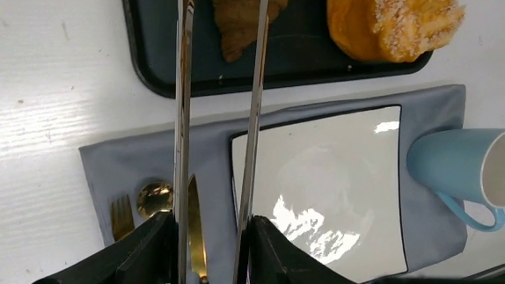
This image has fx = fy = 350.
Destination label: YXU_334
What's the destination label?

YXU_334

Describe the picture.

A gripper hangs over a table setting with a white plate, gold cutlery and a light blue mug, next to a black tray holding a croissant and another baked item.

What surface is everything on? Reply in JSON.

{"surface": "white wooden table"}

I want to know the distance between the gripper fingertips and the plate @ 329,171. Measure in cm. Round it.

Approximately 27 cm.

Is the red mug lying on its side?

The mug is light blue, not red.

